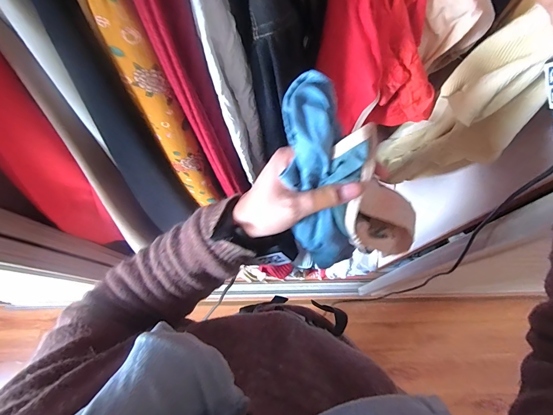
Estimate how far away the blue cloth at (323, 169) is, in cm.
30.5
